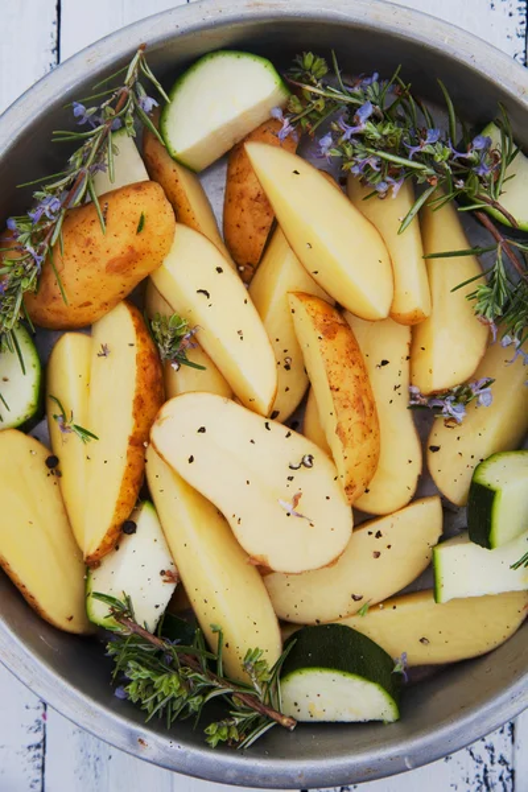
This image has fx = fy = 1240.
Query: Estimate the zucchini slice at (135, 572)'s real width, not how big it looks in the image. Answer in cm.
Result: Roughly 2.8 centimetres
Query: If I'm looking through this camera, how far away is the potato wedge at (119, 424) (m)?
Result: Roughly 0.434 metres
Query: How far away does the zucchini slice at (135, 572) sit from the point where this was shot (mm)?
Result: Roughly 441 millimetres
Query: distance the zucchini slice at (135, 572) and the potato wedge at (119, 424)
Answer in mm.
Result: Roughly 54 millimetres
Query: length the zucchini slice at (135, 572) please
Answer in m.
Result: Roughly 0.045 metres
